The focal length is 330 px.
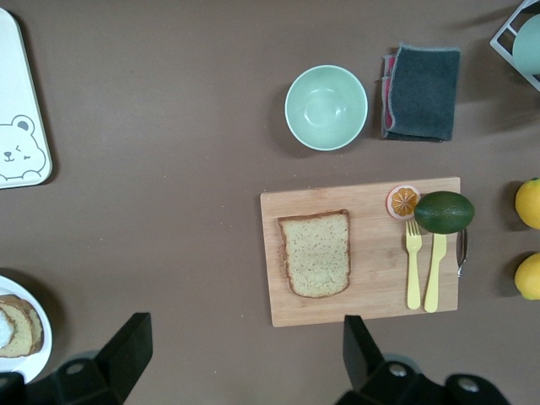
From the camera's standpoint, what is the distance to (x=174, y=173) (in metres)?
0.537

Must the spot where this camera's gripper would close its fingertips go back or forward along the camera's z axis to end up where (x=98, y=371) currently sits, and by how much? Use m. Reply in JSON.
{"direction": "back", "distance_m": 0.055}

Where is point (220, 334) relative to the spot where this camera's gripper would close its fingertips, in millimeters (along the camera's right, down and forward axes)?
(-83, 177, 426)

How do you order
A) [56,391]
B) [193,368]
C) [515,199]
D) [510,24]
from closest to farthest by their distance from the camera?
[56,391]
[510,24]
[515,199]
[193,368]

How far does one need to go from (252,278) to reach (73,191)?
1.099 feet

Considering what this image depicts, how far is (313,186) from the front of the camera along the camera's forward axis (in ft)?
1.783

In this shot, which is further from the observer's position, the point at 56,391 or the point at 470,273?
the point at 470,273

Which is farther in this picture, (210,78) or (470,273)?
(470,273)

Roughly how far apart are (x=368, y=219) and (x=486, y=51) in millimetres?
321

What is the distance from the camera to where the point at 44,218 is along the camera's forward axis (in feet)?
1.801

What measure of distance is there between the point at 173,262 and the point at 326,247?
263 mm

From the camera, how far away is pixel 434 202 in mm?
488

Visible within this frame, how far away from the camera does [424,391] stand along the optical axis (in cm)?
10.0

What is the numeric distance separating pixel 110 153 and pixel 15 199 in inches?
7.17

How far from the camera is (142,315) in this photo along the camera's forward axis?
14.5 centimetres

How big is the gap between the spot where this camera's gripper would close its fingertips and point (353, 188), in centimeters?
40.3

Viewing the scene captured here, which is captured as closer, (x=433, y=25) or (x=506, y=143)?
(x=433, y=25)

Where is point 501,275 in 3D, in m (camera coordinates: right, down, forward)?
(0.406, 0.127, 0.573)

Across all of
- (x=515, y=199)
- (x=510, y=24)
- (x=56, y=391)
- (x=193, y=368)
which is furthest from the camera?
(x=193, y=368)

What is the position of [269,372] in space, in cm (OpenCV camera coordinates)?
(-0.5, 31.4, 60.4)

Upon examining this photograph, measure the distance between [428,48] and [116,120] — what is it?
0.507 metres

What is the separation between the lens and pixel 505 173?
54.1 cm

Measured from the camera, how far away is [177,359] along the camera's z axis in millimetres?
598

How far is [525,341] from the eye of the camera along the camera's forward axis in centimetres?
59.6

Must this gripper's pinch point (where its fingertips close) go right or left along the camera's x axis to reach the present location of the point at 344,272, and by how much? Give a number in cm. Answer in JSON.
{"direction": "right", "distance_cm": 13.2}

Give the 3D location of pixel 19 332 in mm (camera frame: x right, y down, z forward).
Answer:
(-421, 214, 540)

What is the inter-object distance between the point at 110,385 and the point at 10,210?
1.914 feet
